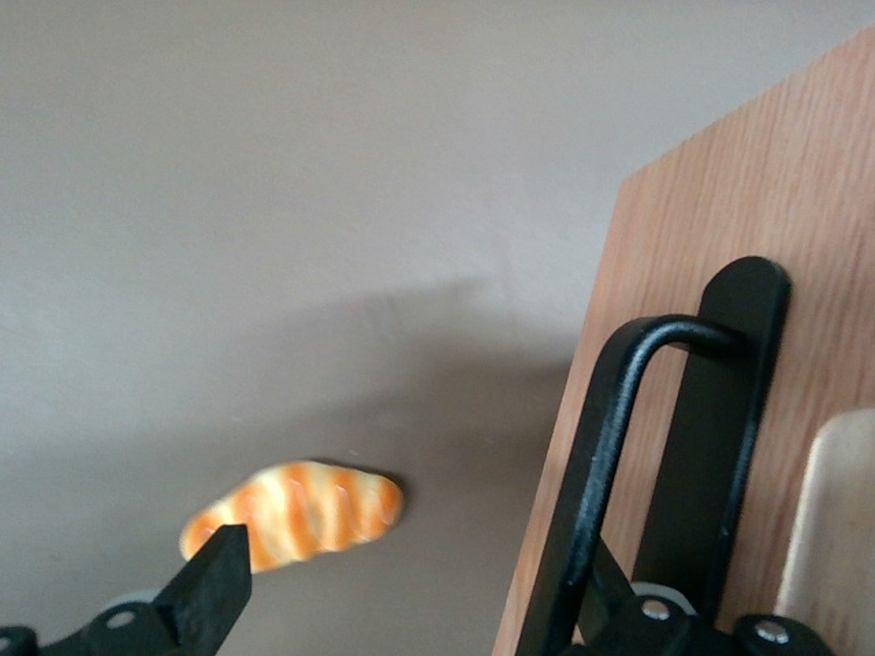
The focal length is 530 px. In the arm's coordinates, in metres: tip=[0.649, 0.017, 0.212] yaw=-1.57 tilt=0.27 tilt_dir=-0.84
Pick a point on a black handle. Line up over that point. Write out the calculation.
Black handle: at (602, 479)
Where the gripper would land: (362, 416)
Offset right in the picture: about 0.037 m
Offset up in the picture: about 0.020 m, after correcting for the viewing angle (in raw pixels, the point is below the landing spot)
Picture right, in the arm's axes = (cos(yaw), sin(yaw)) = (cos(-1.57), sin(-1.57)) = (0.001, -1.000)
Picture up, in the arm's axes = (-sin(yaw), cos(yaw)) = (1.000, 0.001)
Move = offset right * picture right + offset up * picture up = 0.037 * (0.001, -1.000) + 0.020 * (1.000, 0.001) = (0.020, -0.037) m
Goal = tip + move = (0.649, 0.017) + (0.020, -0.037) = (0.669, -0.020) m
Length of the move = sqrt(0.020^2 + (-0.037)^2) = 0.042 m
Already lined up (within 0.02 m)? 0.042 >= 0.02, so no
